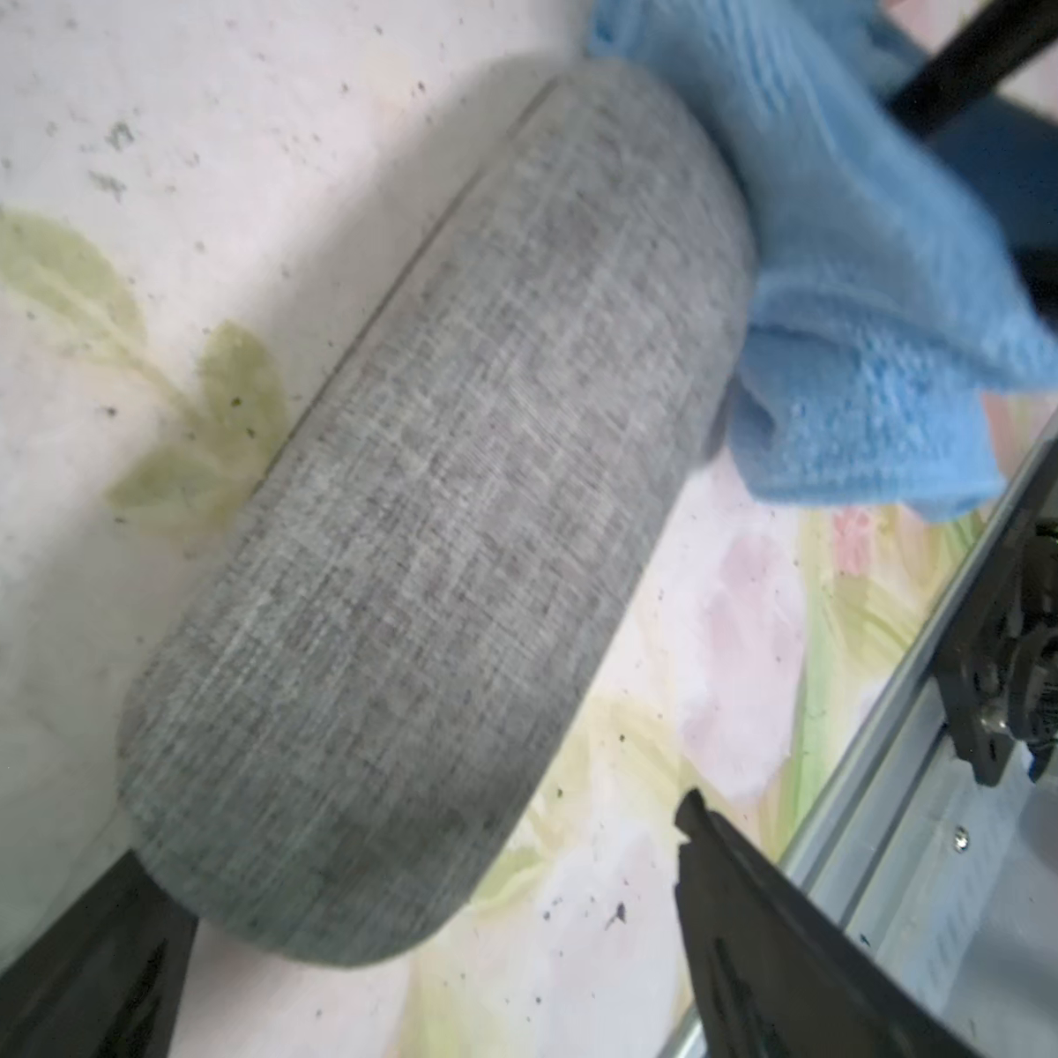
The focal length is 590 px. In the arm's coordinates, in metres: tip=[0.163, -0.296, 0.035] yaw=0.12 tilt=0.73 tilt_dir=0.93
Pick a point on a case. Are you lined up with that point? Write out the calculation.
Case: at (428, 548)
Going straight down, the gripper lands at: (441, 853)
Error right in the image ≈ -0.009 m
Error up in the image ≈ 0.046 m
Image right, in the arm's axes = (cos(yaw), sin(yaw)) = (cos(0.12), sin(0.12)) = (0.993, 0.120)
Image up, in the arm's axes = (-sin(yaw), cos(yaw)) = (-0.120, 0.993)
Move = error right × image right + error up × image up = -0.009 × (0.993, 0.120) + 0.046 × (-0.120, 0.993) = (-0.014, 0.045) m
New position = tip + move = (0.163, -0.296) + (-0.014, 0.045) = (0.149, -0.251) m
Distance to move = √((-0.014)² + 0.045²) = 0.047 m
Lined up (within 0.02 m)? 0.047 ≥ 0.02, so no
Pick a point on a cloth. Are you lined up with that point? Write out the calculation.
Cloth: at (888, 320)
Going straight down, the gripper lands at: (441, 853)
Error right in the image ≈ 0.085 m
Error up in the image ≈ 0.087 m
Image right, in the arm's axes = (cos(yaw), sin(yaw)) = (cos(0.12), sin(0.12)) = (0.993, 0.120)
Image up, in the arm's axes = (-sin(yaw), cos(yaw)) = (-0.120, 0.993)
Move = error right × image right + error up × image up = 0.085 × (0.993, 0.120) + 0.087 × (-0.120, 0.993) = (0.074, 0.097) m
New position = tip + move = (0.163, -0.296) + (0.074, 0.097) = (0.237, -0.199) m
Distance to move = √(0.074² + 0.097²) = 0.122 m
Lined up (within 0.02 m)? 0.122 ≥ 0.02, so no
